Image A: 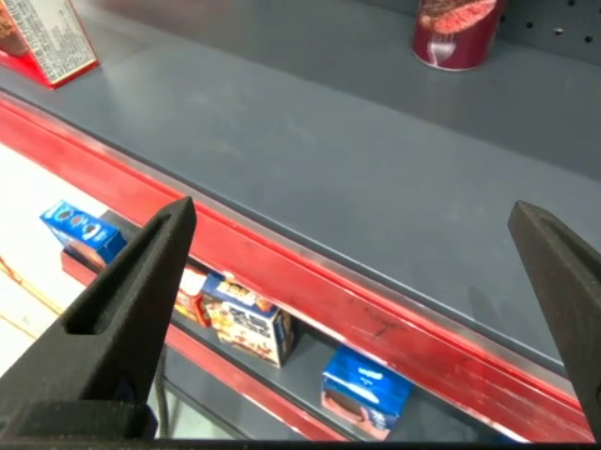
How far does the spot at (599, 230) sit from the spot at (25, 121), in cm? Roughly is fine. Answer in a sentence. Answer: Between the spot at (25, 121) and the spot at (599, 230), the distance is 45 cm.
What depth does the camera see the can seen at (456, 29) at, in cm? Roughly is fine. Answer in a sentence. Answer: From where the picture was taken, the can seen at (456, 29) is about 34 cm away.
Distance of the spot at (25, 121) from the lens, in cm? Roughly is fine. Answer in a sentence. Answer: In camera coordinates, the spot at (25, 121) has a depth of 35 cm.
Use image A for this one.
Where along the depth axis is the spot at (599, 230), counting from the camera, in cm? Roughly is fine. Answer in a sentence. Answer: The camera depth at the spot at (599, 230) is 27 cm.
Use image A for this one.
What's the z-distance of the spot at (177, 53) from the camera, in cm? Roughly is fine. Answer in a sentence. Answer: From where the picture was taken, the spot at (177, 53) is about 39 cm away.
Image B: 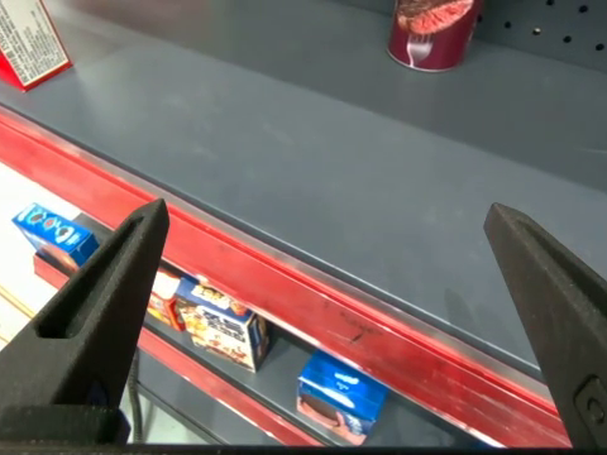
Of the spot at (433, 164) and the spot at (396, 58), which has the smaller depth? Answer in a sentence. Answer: Measured from the camera, the closer of the spot at (433, 164) and the spot at (396, 58) is the spot at (433, 164).
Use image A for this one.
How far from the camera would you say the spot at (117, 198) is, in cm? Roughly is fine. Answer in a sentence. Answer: The depth of the spot at (117, 198) is 34 cm.
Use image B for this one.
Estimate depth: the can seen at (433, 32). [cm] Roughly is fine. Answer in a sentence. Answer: Looking through the camera, the can seen at (433, 32) is about 35 cm away.
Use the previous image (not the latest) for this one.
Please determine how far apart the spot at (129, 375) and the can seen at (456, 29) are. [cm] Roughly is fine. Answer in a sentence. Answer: The spot at (129, 375) and the can seen at (456, 29) sit about 37 cm from each other.
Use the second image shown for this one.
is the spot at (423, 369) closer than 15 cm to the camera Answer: Nope
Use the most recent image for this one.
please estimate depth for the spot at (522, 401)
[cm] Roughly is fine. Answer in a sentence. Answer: The range from the camera to the spot at (522, 401) is 23 cm.
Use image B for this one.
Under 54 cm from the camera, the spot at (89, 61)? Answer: Yep
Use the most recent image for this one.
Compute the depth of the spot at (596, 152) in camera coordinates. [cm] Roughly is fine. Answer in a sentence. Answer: From the look of it, the spot at (596, 152) is 33 cm from the camera.
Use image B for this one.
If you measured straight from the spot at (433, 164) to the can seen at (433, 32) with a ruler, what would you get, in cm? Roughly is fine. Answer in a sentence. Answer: Measured in 3D, the distance from the spot at (433, 164) to the can seen at (433, 32) is 13 cm.
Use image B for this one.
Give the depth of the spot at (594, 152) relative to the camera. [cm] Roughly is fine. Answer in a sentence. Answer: The camera's distance to the spot at (594, 152) comes out to 33 cm.
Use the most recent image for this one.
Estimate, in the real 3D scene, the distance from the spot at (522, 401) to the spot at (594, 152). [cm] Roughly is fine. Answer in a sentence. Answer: Measured in 3D, the distance from the spot at (522, 401) to the spot at (594, 152) is 22 cm.
